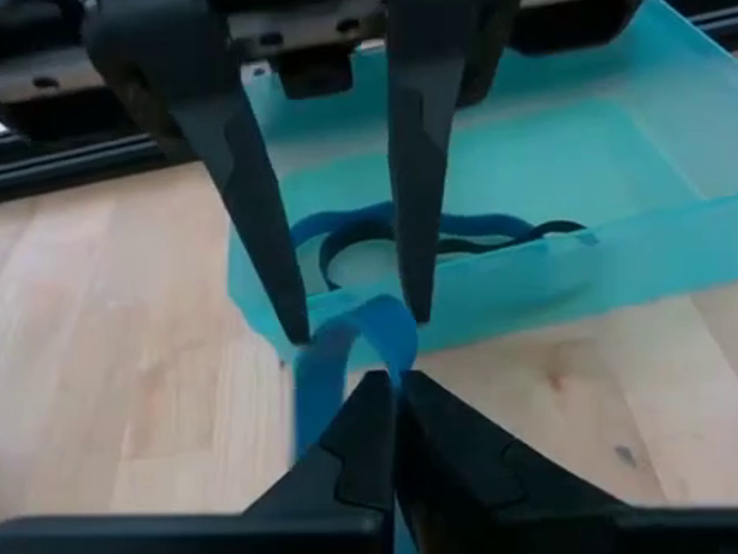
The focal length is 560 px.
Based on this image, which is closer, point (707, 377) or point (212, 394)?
point (707, 377)

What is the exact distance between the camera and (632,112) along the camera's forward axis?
0.359 m

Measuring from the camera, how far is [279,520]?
34 millimetres

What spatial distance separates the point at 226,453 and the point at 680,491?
18.9 cm

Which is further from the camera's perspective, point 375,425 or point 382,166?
point 382,166

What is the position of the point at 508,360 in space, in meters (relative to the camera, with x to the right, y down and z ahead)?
(0.065, 0.039, 0.263)

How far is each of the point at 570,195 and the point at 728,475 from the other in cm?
16.6

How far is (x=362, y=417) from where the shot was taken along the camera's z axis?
8.3 centimetres

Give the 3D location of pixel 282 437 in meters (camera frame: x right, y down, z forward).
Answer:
(-0.040, 0.075, 0.255)

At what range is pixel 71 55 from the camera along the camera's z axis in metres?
0.137

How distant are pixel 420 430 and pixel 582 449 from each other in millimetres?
176

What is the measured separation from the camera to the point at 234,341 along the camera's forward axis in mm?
296

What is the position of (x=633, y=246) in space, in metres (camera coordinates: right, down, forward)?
(0.107, -0.012, 0.231)

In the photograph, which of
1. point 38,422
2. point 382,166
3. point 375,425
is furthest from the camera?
point 382,166

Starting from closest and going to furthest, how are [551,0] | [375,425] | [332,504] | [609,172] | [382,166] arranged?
[332,504] → [375,425] → [551,0] → [609,172] → [382,166]

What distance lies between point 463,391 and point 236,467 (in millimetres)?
109

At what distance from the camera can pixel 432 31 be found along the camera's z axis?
0.121 m

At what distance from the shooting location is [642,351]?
0.838 feet

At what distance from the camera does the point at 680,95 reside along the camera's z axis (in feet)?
1.046

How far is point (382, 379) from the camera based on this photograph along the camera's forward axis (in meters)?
0.101

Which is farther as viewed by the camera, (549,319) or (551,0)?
(549,319)

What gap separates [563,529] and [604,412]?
0.713ft

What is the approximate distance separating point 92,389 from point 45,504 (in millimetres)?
62
